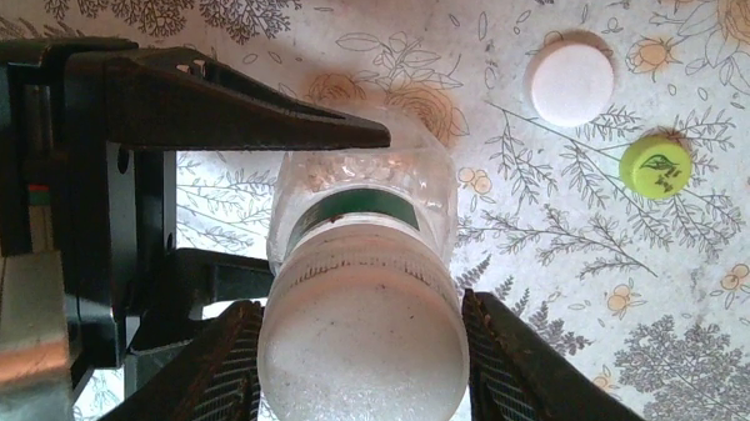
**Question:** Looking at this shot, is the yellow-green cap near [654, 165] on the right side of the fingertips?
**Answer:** yep

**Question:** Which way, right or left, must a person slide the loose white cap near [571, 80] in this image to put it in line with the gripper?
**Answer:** left

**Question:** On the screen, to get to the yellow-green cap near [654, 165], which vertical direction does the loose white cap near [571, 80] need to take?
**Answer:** down

